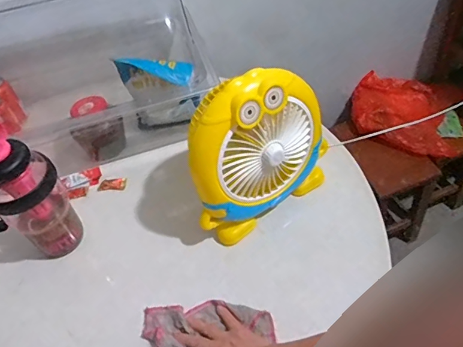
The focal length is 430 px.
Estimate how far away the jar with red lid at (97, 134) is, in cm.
88.5
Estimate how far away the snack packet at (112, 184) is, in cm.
86.1
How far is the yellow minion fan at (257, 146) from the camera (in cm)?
71.4
